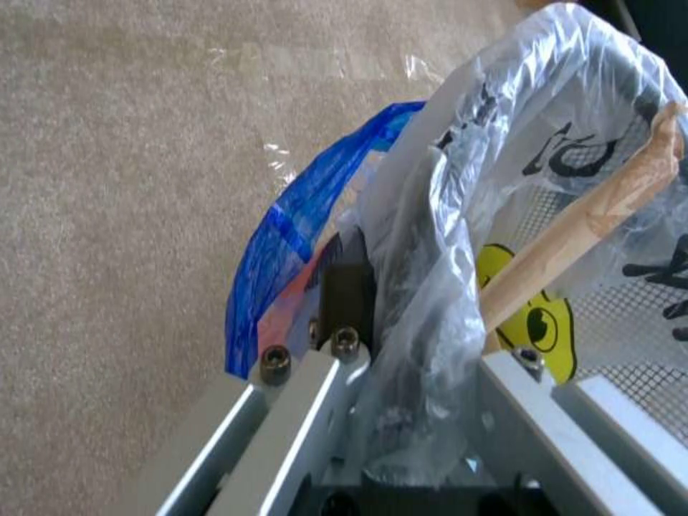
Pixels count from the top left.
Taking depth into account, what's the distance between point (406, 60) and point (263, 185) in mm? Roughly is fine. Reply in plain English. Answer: I'd say 433 millimetres.
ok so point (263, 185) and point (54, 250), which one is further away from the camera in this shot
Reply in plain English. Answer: I'd go with point (263, 185).
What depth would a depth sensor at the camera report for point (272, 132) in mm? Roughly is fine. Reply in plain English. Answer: 495 millimetres from the camera.
